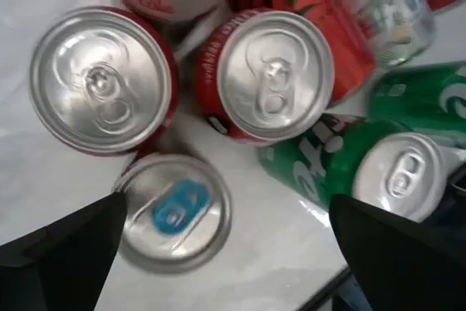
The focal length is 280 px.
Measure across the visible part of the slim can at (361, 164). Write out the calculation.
Real size ≈ 13.1 cm
Edges: (258, 151), (445, 176)
Apparent size = √((445 − 258)² + (176 − 151)²) = 189 px
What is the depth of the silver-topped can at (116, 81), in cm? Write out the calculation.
Real size ≈ 5.7 cm
Edges: (30, 81), (177, 81)
Apparent size = 177 − 30 = 147 px
Depth = focal length × real size / apparent size = 280 × 5.7 / 147 = 10.9 cm
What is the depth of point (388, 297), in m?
0.076
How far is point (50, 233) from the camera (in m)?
0.071
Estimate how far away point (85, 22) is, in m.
0.105
